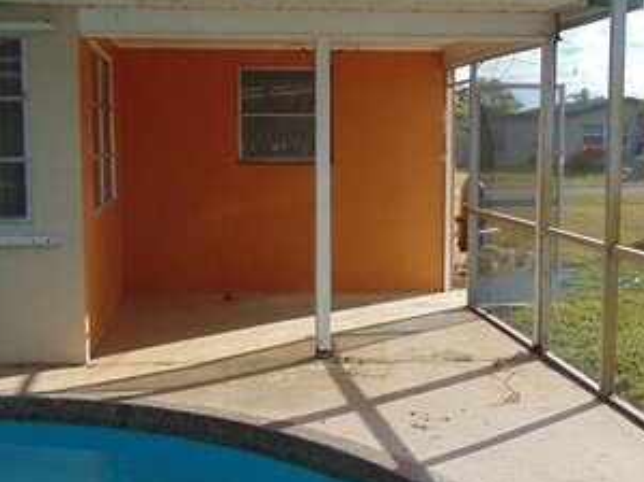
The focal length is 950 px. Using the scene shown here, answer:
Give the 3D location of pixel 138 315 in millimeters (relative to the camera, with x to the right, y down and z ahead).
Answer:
(-1520, 618, 7838)

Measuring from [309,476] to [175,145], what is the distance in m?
4.69

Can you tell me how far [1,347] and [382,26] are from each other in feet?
10.8

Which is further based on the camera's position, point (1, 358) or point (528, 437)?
point (1, 358)

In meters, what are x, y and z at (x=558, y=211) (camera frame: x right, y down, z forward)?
(1.61, -0.20, 6.47)

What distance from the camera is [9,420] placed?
546cm

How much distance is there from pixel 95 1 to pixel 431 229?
4277mm

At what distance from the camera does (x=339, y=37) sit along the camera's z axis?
20.6 ft

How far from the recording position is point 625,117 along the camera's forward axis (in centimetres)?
531

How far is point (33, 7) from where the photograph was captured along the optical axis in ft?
19.7

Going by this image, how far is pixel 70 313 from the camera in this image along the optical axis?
6274 millimetres

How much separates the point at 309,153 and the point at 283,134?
301 millimetres

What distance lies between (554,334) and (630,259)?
2.27m

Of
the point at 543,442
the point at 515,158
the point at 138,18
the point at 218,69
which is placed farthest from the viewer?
the point at 218,69

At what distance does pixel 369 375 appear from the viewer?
5978mm

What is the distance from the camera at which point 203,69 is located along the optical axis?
28.5 feet

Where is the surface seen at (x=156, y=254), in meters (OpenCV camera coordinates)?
(-1.55, 0.13, 8.84)

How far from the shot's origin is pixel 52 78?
607 centimetres

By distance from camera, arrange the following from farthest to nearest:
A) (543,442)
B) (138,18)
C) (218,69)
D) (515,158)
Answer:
(218,69)
(515,158)
(138,18)
(543,442)

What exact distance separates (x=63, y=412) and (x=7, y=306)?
1.17 metres

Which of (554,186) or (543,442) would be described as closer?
(543,442)

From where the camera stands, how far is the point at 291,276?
352 inches
